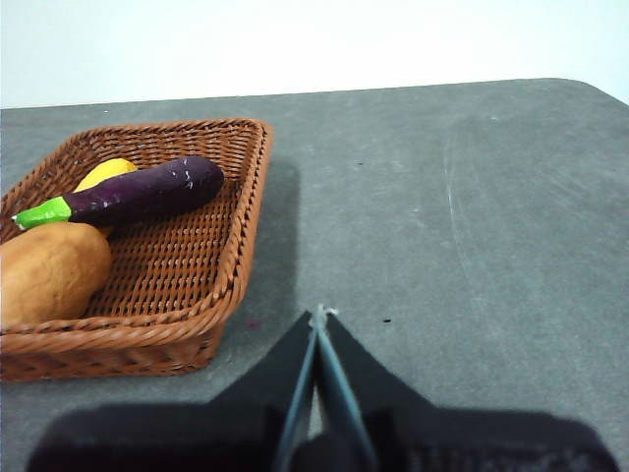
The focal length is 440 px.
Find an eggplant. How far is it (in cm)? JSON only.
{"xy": [173, 187], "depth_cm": 35.9}
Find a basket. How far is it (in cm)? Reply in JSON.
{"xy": [153, 322], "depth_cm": 21.5}
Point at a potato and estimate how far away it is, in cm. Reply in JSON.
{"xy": [55, 265], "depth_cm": 26.0}
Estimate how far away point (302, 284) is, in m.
0.330
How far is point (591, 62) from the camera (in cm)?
70.9
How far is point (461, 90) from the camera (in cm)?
69.7
